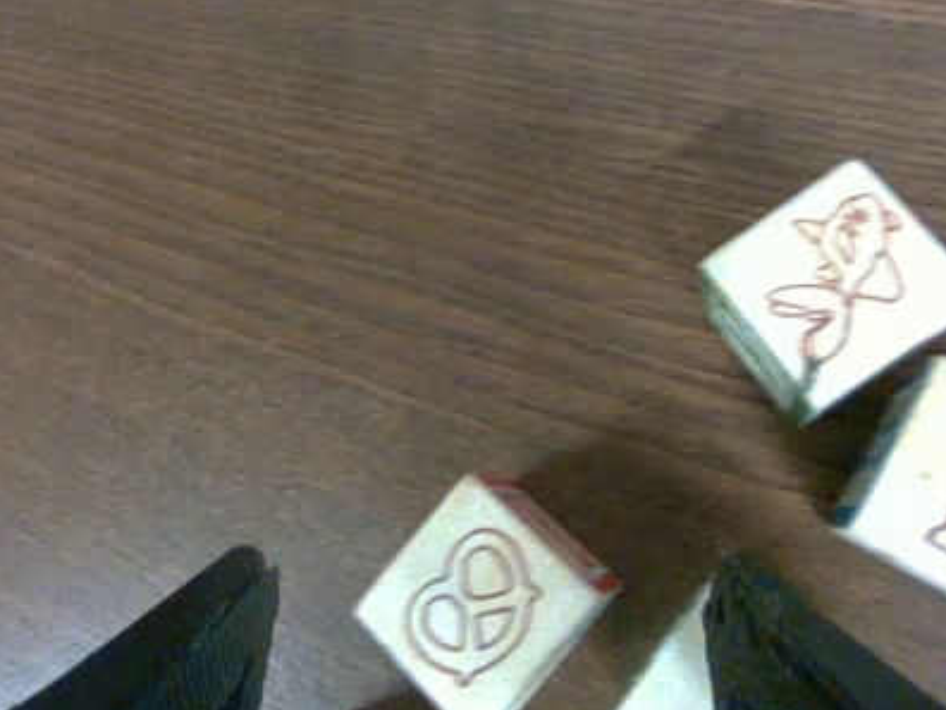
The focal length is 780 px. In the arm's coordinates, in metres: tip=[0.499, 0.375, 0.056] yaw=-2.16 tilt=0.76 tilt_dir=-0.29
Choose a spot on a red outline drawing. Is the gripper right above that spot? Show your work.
Red outline drawing: pixel (462, 656)
Spot straight below the gripper: (535, 579)
Error right in the picture ≈ -0.012 m
Error up in the picture ≈ -0.012 m
Picture right, in the arm's axes = (cos(yaw), sin(yaw)) = (cos(-2.16), sin(-2.16)) = (-0.556, -0.831)
Picture up, in the arm's axes = (-sin(yaw), cos(yaw)) = (0.831, -0.556)
Move = error right × picture right + error up × picture up = -0.012 × (-0.556, -0.831) + (-0.012) × (0.831, -0.556) = (-0.003, 0.017) m
Target = tip + move = (0.499, 0.375) + (-0.003, 0.017) = (0.496, 0.392) m
Distance to move = √((-0.003)² + 0.017²) = 0.017 m
Lined up (within 0.02 m)? 0.017 < 0.02, so yes
